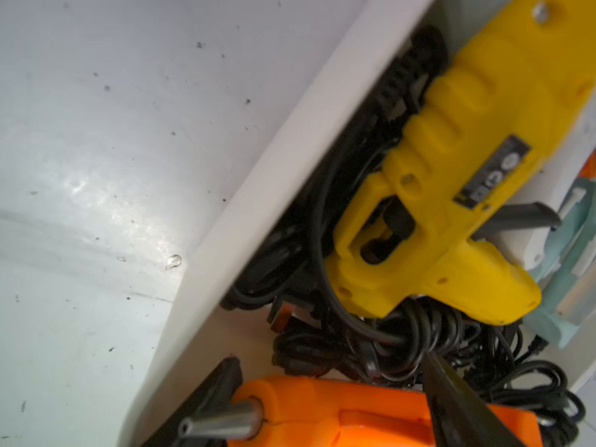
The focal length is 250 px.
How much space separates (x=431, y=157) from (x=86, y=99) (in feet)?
0.394

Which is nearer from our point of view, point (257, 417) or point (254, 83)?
point (257, 417)

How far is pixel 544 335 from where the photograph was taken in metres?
0.152

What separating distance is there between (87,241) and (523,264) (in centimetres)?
19.0

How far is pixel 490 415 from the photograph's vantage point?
59 millimetres

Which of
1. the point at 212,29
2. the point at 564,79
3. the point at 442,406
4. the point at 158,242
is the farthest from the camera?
the point at 158,242

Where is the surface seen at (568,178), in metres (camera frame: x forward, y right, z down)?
(0.096, 0.116, -0.018)

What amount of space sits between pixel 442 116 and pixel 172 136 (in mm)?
101

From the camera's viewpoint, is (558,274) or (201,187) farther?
(558,274)

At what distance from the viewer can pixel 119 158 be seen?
0.106 metres

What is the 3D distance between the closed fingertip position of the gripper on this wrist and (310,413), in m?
0.016

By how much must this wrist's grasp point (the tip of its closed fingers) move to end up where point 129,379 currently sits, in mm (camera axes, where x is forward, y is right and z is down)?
(49, -99, 27)

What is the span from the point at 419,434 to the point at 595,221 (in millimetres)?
155

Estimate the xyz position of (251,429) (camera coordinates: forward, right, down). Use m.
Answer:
(0.076, -0.013, 0.057)

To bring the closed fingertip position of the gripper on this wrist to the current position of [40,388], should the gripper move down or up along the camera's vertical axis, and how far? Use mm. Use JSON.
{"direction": "down", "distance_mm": 22}

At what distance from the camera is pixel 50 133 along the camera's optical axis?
99 millimetres

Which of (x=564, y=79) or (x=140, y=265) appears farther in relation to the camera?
(x=140, y=265)

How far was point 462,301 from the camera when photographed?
0.100 m

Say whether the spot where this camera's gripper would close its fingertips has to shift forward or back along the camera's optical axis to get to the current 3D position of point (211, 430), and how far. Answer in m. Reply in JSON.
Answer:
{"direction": "back", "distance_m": 0.021}

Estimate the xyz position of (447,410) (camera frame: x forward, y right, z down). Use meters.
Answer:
(0.074, 0.047, 0.055)

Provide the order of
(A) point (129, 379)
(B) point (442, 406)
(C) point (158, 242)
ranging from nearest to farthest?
(B) point (442, 406)
(C) point (158, 242)
(A) point (129, 379)

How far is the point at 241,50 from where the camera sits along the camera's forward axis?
0.104 meters

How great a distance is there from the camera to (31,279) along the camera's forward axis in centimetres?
11.3

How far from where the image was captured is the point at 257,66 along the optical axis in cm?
10.7

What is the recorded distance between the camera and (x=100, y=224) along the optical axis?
4.42 inches

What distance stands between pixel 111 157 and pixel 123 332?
3.14 inches

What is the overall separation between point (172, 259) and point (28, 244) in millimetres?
49
